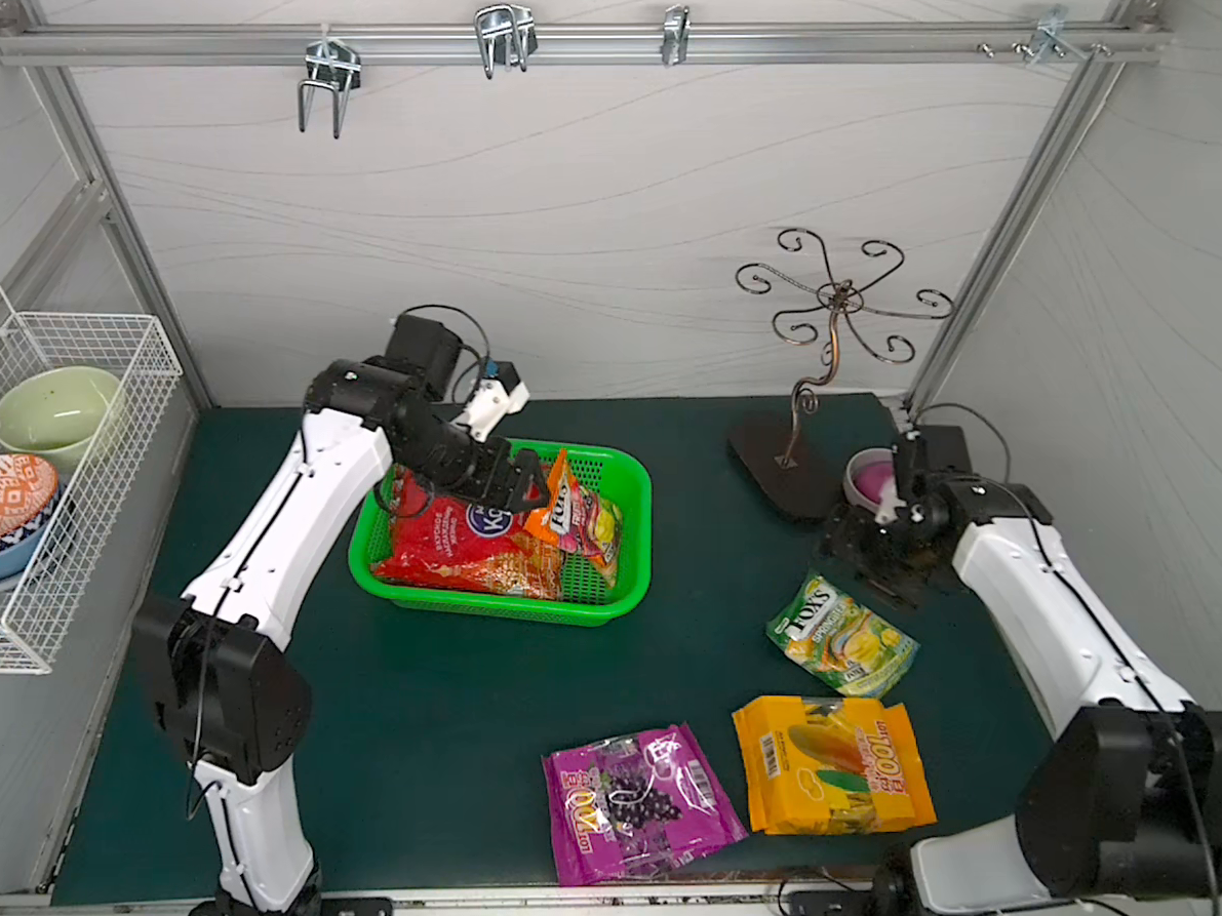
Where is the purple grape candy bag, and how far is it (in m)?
(638, 807), 0.785 m
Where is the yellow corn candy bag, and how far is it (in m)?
(817, 764), 0.810 m
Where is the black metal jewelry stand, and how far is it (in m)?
(777, 452), 1.133 m
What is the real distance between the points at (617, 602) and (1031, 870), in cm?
48.4
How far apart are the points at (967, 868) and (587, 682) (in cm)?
42.9
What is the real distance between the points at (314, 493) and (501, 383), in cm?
27.0
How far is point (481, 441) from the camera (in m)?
0.737
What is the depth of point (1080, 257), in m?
0.919
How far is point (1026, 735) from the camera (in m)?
0.904
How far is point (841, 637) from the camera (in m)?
0.939
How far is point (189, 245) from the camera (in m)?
1.040
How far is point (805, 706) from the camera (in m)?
0.846
